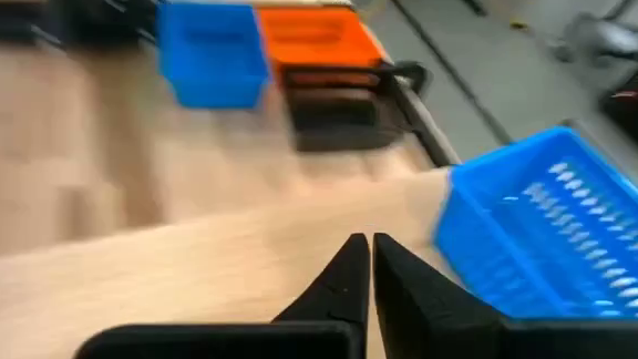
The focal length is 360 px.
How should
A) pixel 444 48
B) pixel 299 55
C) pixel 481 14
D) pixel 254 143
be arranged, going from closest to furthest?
pixel 254 143 < pixel 299 55 < pixel 444 48 < pixel 481 14

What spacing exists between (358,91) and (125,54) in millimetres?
300

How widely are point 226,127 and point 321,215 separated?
0.256m

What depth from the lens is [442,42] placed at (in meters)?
2.267

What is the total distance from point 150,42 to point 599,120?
8.532ft

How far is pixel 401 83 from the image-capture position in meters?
0.502

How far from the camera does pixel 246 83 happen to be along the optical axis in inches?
16.29

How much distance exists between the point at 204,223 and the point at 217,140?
23.7 cm

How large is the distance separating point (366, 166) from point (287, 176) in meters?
0.099

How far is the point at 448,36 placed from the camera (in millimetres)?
2333

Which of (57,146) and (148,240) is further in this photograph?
(57,146)

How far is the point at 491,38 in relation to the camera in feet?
8.081

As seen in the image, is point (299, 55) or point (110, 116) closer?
point (110, 116)

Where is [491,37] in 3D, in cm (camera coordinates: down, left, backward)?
(-100.3, -121.4, -247.5)

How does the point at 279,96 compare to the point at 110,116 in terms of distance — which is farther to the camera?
the point at 279,96

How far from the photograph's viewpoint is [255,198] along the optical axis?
380 millimetres

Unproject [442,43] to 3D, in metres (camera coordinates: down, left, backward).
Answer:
(-0.863, -0.787, -2.258)

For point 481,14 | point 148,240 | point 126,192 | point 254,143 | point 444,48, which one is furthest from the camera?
point 481,14

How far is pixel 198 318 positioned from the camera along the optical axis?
168mm

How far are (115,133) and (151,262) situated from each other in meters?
0.272

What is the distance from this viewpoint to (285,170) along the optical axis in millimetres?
412

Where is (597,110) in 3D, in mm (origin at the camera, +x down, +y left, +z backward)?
(-451, -1811, -2222)

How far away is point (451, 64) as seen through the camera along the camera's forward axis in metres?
2.128
